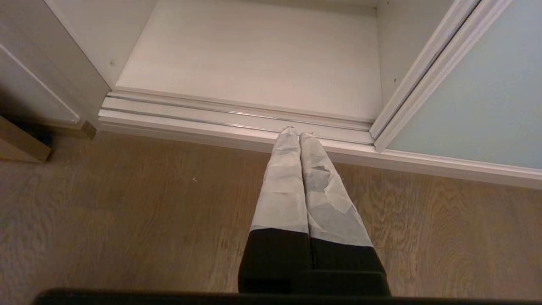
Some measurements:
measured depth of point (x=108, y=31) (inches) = 28.7
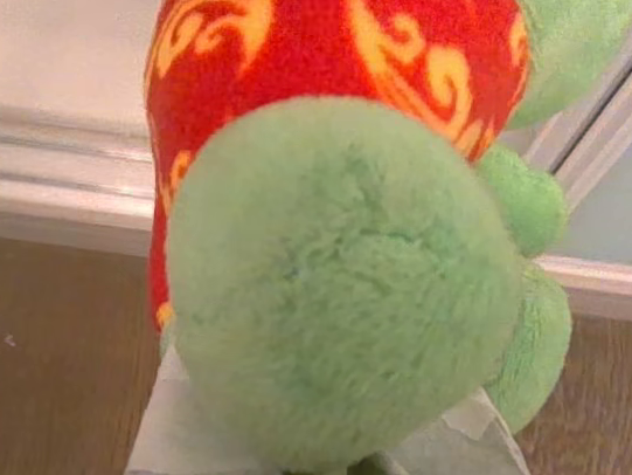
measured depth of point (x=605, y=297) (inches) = 31.5
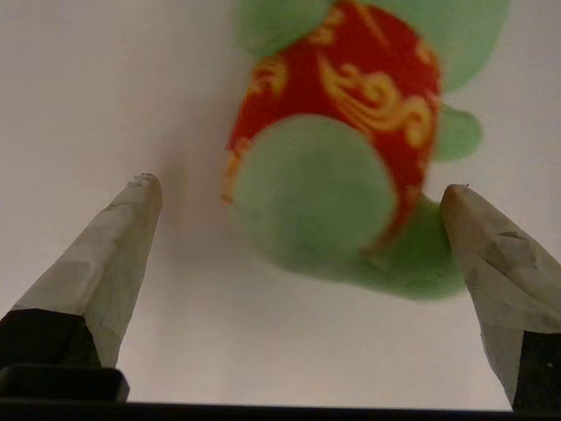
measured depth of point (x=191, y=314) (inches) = 6.8
